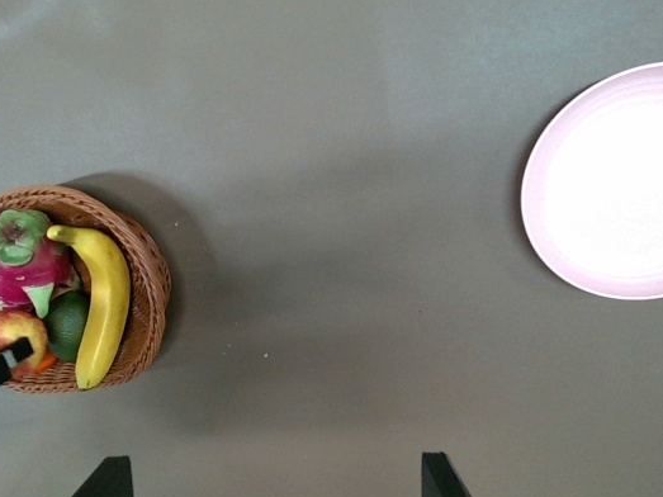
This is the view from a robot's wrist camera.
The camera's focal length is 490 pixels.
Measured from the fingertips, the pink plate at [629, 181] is 41.3 cm away.
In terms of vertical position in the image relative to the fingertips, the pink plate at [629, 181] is further up.
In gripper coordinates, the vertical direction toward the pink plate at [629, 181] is up.
